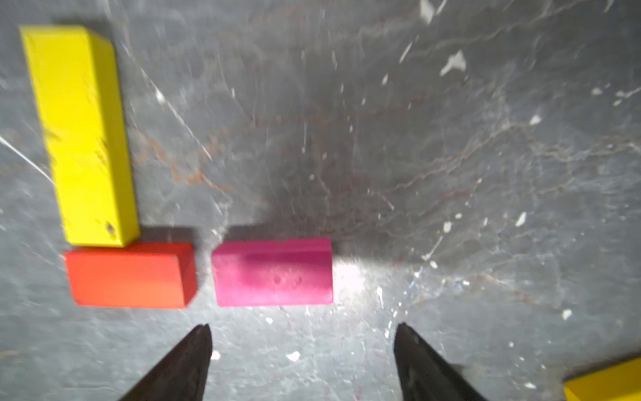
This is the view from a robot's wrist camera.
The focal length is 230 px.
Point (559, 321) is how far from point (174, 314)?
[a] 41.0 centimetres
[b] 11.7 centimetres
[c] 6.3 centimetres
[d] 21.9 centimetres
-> [d]
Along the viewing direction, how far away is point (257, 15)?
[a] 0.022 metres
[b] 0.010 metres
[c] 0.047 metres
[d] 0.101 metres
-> [d]
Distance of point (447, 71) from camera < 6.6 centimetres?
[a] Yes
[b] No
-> [b]
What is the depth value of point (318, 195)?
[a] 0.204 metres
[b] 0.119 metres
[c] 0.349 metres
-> [b]
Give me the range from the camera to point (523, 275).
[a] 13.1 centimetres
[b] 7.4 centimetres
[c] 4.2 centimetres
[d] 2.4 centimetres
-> [a]
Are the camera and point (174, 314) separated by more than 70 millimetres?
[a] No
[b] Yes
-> [b]
